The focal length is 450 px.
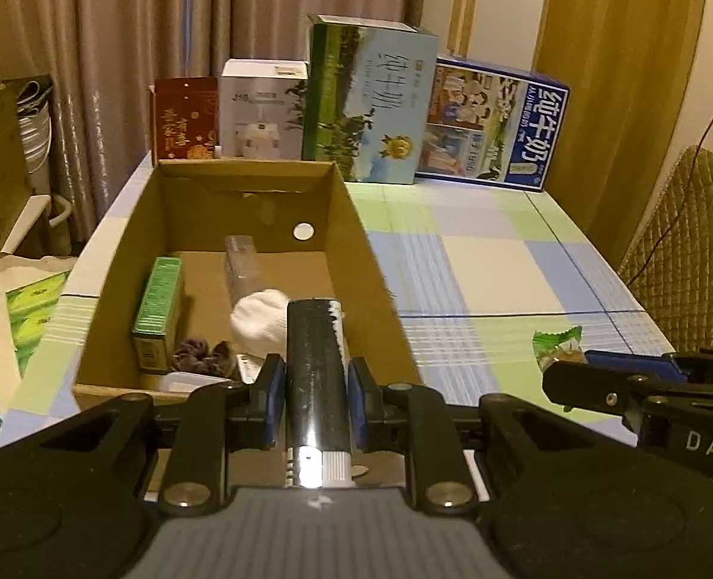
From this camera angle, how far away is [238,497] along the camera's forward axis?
0.06 meters

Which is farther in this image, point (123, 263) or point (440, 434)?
point (123, 263)

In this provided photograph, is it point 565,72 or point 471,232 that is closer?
point 471,232

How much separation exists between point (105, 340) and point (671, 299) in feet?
3.76

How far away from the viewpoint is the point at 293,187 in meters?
0.52

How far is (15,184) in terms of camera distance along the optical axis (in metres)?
1.07

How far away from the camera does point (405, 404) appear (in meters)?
0.10

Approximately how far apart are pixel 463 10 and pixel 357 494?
4.188ft

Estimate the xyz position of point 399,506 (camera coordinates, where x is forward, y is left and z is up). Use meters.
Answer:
(0.062, -0.007, -0.033)

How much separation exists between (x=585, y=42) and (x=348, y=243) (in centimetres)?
75.4

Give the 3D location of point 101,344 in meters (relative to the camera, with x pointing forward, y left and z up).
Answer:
(0.280, 0.180, -0.042)

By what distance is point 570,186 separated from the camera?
984mm

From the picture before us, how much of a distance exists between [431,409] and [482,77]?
29.82 inches

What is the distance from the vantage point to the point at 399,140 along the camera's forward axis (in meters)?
0.73

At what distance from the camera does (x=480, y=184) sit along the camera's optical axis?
837mm

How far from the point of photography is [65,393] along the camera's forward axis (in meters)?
0.35

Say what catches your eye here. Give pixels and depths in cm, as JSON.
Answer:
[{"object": "table", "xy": [486, 261], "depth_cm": 63.2}, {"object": "small carton", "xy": [160, 306], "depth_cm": 38.5}, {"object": "cardboard box", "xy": [366, 261], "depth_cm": 38.7}]

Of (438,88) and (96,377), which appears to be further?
(438,88)
